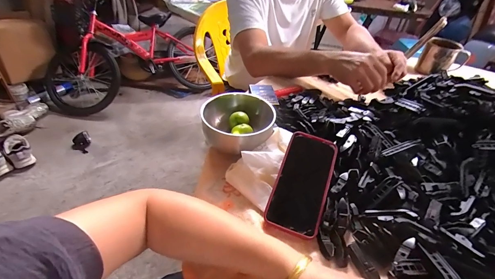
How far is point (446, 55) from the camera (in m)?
0.725
